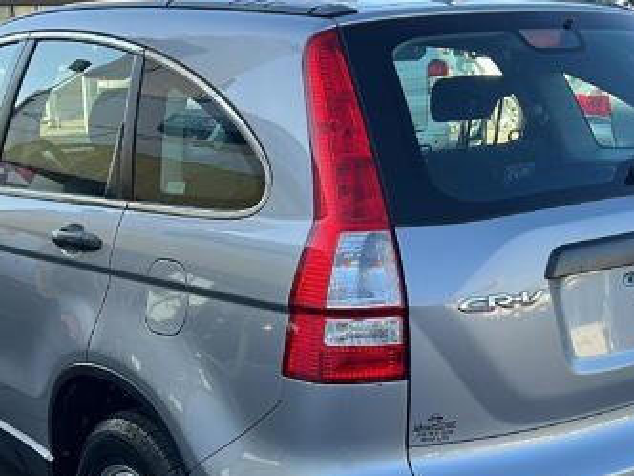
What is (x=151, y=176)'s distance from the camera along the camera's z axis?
2962 mm

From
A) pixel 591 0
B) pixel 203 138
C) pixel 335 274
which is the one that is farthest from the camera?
pixel 591 0

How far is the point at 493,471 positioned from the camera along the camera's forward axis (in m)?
2.42

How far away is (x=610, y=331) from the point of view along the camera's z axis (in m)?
2.62

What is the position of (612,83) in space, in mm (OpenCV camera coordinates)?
(826, -432, 3161)

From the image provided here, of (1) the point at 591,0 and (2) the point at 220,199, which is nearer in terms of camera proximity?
(2) the point at 220,199

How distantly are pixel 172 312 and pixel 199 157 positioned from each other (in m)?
0.40

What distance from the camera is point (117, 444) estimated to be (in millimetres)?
2894

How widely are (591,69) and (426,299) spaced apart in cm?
107

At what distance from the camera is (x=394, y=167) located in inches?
97.8

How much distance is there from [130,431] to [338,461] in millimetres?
691

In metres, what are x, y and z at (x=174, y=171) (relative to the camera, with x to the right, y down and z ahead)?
(-0.36, -0.17, 2.89)

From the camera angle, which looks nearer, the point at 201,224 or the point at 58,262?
the point at 201,224

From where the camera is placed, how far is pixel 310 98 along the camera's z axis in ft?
8.40

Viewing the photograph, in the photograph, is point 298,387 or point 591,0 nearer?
point 298,387

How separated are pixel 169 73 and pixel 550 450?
4.49 feet

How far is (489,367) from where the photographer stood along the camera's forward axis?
2.45 meters

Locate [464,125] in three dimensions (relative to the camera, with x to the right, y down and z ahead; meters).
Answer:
(0.37, -0.28, 2.86)

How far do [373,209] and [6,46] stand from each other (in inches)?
76.7

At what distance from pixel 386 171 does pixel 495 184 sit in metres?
0.29

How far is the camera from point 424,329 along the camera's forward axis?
239 centimetres

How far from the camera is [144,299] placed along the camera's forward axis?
2816 mm

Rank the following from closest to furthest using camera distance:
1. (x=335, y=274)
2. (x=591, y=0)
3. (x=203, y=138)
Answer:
(x=335, y=274), (x=203, y=138), (x=591, y=0)
